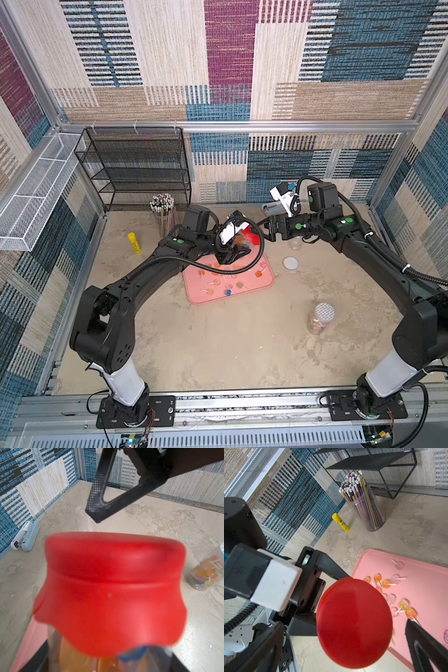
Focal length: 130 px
Q1. Between point (x=360, y=552) and the pink tray at (x=440, y=583), what's closest to the camera?
A1. pink tray at (x=440, y=583)

Q2. Compute the norm of the vector from the pink tray at (x=440, y=583) to point (x=360, y=552). [centimetres] Just the number.
A2. 26.5

Q3. How far does the yellow glue stick at (x=341, y=522) sit from point (x=443, y=523)? [centimetres] Just the number.
A3. 35.6

Q4. What distance separates point (x=263, y=587) from the camera? [centimetres] Just the number.
A4. 9.1

Q5. What's the depth to point (x=330, y=571)? [centimetres] Just the number.
A5. 16.8

Q6. For this image, determine the depth of the yellow glue stick at (x=341, y=522). [centimetres] Just the number.
A6. 54.4

